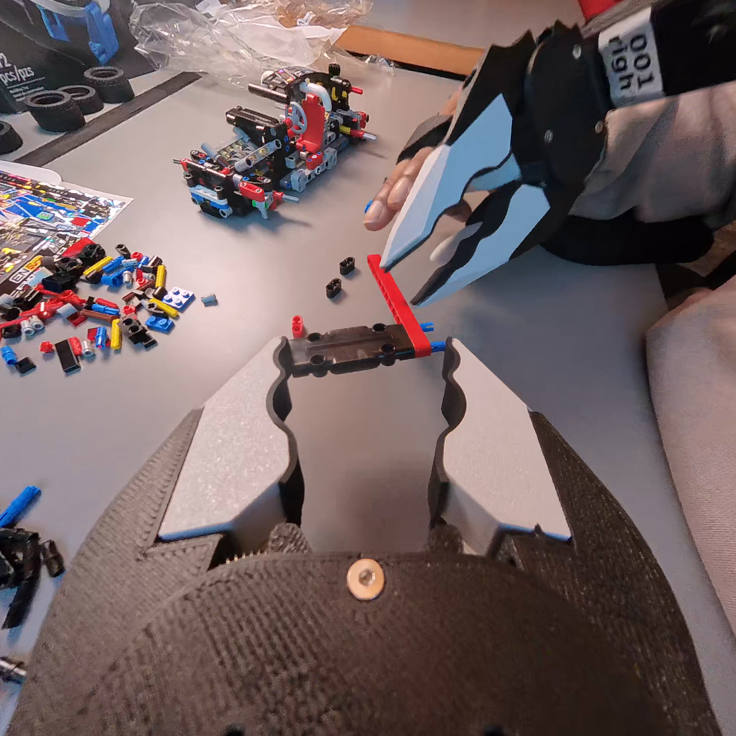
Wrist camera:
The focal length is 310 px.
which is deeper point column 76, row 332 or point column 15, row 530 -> Point column 76, row 332
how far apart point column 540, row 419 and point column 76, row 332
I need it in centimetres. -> About 27.0 cm
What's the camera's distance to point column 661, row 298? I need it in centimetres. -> About 26.3 cm
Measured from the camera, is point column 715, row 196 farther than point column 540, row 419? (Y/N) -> Y
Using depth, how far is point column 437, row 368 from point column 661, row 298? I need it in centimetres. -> About 21.8 cm
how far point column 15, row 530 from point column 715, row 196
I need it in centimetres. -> About 52.1 cm
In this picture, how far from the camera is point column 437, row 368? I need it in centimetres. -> About 21.1 cm
